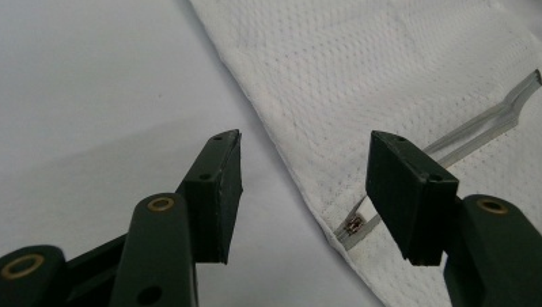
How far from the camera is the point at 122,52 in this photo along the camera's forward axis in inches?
5.70

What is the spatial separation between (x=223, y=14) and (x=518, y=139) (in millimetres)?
224

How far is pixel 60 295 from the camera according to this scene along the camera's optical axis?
56 mm

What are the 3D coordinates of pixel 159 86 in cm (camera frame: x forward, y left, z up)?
(14.5, 5.5, 3.3)

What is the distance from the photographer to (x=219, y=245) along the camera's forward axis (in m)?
0.079

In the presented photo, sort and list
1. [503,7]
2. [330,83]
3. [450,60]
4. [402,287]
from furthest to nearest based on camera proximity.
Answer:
[503,7] → [450,60] → [330,83] → [402,287]

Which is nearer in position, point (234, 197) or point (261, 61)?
point (234, 197)

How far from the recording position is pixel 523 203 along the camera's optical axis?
19.4cm

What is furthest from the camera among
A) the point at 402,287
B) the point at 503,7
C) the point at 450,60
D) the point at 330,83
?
the point at 503,7

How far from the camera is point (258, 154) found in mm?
149

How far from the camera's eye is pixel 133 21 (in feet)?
0.498

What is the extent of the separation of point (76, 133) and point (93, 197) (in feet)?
0.096

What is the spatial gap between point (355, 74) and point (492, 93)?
0.121m

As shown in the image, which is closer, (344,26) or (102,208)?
(102,208)

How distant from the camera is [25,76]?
12.9 cm

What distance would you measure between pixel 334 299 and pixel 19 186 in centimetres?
14.1

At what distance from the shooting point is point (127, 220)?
4.83 inches

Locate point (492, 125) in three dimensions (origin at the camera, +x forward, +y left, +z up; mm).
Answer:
(207, -159, 20)

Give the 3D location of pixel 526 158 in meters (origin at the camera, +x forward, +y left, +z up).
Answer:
(0.208, -0.184, -0.003)

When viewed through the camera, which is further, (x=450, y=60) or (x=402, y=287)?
(x=450, y=60)

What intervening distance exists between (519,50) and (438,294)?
233 millimetres

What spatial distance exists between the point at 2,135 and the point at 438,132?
226 millimetres

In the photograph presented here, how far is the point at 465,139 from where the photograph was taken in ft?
0.637
